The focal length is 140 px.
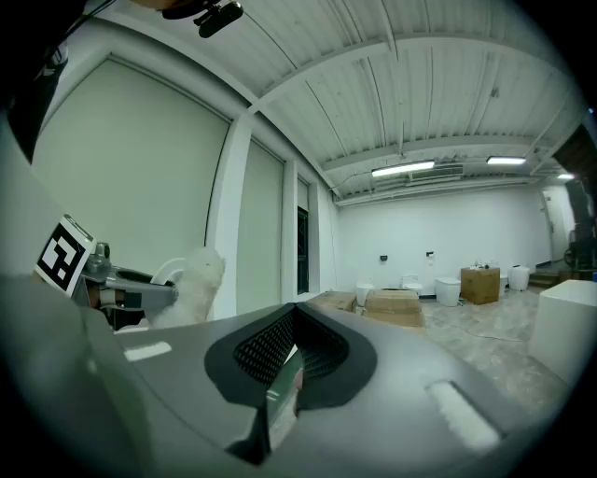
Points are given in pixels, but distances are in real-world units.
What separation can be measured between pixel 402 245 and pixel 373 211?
1.07 metres

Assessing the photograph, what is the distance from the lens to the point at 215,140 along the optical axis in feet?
3.75

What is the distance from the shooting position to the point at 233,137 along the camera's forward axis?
114.0 cm

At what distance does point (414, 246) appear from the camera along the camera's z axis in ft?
8.58

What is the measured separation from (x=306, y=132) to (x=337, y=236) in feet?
7.60

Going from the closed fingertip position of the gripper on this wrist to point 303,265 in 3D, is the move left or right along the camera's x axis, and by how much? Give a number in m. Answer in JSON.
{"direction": "right", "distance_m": 0.146}

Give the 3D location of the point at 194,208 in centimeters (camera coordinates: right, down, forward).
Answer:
(-82.7, -22.7, 99.4)

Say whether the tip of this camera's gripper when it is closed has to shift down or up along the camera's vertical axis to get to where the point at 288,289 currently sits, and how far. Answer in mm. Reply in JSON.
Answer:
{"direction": "down", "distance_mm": 621}

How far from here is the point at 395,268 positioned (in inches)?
109.94

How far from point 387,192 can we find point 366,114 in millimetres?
1855

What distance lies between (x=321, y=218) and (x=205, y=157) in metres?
2.07

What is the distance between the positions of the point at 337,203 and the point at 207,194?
3001mm

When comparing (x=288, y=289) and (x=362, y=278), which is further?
(x=362, y=278)

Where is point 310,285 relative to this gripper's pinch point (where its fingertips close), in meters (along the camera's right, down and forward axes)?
(0.258, 0.813, 2.313)

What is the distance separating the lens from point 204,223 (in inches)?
41.89

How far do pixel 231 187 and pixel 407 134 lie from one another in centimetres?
257.8

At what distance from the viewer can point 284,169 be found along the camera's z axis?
2044 mm

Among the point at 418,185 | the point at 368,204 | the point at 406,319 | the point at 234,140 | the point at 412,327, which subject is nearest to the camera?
the point at 412,327

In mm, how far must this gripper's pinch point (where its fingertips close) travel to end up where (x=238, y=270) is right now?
1339

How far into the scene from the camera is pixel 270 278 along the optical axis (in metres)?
1.64

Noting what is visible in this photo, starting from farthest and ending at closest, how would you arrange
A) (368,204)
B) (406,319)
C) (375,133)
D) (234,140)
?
(368,204) → (375,133) → (234,140) → (406,319)

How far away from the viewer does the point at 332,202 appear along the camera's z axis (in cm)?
332.6

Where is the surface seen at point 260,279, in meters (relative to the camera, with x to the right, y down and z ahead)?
(-0.394, 0.481, 1.511)

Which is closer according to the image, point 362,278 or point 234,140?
point 234,140

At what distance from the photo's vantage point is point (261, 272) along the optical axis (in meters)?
1.53

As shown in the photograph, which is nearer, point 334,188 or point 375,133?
point 375,133

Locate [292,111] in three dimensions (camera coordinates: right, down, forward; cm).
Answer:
(-4.5, -160.1, 145.8)
